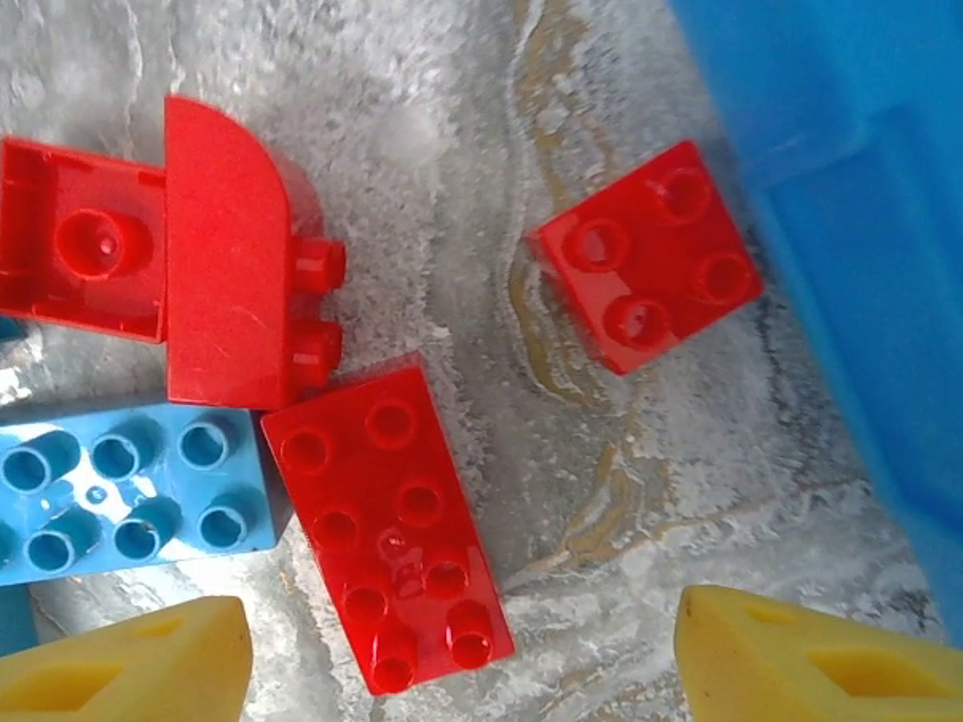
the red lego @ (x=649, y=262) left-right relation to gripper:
right
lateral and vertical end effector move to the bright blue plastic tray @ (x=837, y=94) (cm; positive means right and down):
[+4.6, -7.2]
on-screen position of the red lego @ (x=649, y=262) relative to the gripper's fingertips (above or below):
above
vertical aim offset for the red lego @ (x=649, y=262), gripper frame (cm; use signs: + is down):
-4.4
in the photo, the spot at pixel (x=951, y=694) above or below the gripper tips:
below
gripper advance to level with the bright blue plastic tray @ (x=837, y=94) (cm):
1.5
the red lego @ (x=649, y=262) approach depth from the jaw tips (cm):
4.0
